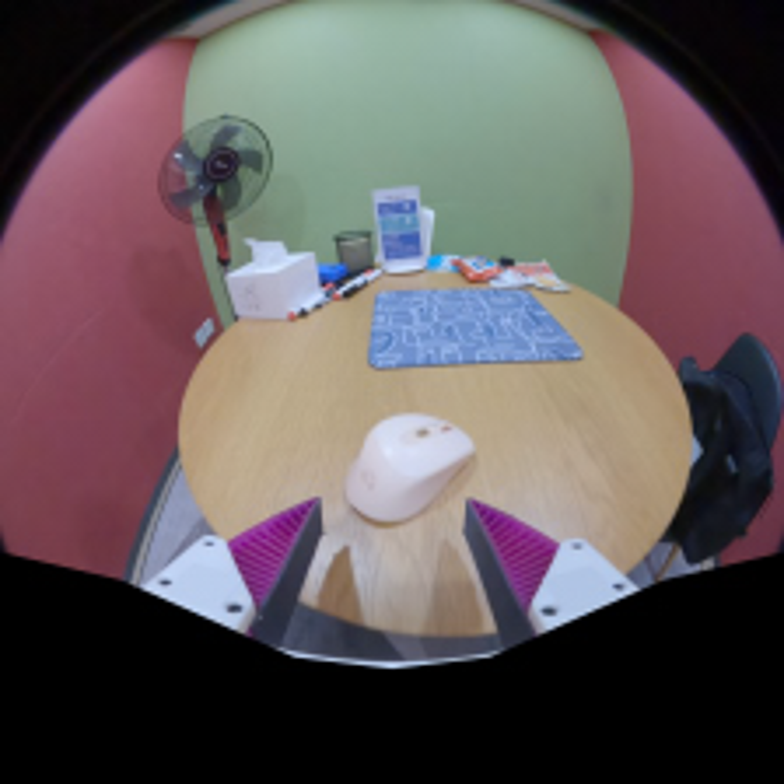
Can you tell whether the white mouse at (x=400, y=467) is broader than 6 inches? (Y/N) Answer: N
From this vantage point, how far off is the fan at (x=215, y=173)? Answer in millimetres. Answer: 674 millimetres or so.
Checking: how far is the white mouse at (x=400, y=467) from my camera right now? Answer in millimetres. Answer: Around 215 millimetres.
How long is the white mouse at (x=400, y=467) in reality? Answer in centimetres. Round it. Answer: Best guess, 10 centimetres.
